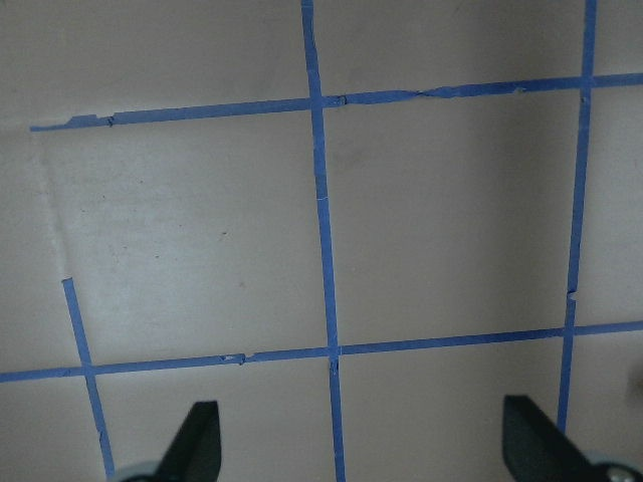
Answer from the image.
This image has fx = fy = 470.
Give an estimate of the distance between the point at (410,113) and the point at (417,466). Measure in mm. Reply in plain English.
The straight-line distance between the point at (410,113) and the point at (417,466) is 371 millimetres.
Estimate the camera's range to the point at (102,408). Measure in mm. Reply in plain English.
The point at (102,408) has a depth from the camera of 479 millimetres.
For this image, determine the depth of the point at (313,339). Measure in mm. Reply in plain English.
The point at (313,339) appears at a camera distance of 465 millimetres.
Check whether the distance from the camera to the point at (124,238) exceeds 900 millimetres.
No
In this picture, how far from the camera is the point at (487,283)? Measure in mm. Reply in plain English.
The camera's distance to the point at (487,283) comes out to 454 millimetres.
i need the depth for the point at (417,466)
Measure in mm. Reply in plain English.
Looking through the camera, the point at (417,466) is about 508 millimetres away.
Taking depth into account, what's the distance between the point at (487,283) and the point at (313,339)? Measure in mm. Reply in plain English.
The distance separating the point at (487,283) and the point at (313,339) is roughly 179 millimetres.
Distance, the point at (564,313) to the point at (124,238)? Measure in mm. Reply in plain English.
Measured in 3D, the distance from the point at (564,313) to the point at (124,238) is 432 millimetres.
